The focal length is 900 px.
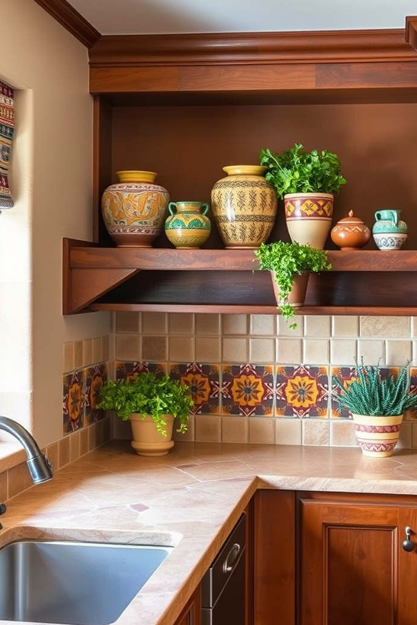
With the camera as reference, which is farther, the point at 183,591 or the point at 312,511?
the point at 312,511

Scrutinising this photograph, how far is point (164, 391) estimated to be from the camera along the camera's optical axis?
308 centimetres

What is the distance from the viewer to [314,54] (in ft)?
9.80

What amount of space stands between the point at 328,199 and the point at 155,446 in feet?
3.29

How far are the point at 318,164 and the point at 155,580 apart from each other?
165 centimetres

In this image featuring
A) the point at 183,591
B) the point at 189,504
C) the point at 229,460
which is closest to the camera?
the point at 183,591

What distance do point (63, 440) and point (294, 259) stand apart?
3.01 feet

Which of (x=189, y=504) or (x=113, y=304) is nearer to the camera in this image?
(x=189, y=504)

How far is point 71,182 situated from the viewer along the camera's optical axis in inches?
114

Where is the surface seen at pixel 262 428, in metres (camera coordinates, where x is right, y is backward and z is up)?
(0.20, -3.27, -0.42)

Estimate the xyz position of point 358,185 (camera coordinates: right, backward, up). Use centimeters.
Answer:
(53, -320, 45)

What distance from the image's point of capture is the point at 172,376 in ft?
10.9

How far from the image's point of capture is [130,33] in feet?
9.71

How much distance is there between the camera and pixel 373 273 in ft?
10.3

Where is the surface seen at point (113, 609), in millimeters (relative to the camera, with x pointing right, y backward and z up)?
(-217, -2033, -679)

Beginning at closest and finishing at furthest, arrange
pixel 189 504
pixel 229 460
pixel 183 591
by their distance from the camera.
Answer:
pixel 183 591 < pixel 189 504 < pixel 229 460

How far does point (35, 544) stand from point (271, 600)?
3.02 feet

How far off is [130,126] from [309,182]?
75 centimetres

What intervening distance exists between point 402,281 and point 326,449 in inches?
25.5

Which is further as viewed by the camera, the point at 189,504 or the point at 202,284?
the point at 202,284

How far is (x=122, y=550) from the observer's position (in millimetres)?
2067

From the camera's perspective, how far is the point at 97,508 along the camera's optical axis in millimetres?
2295

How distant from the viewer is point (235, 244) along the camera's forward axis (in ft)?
9.73
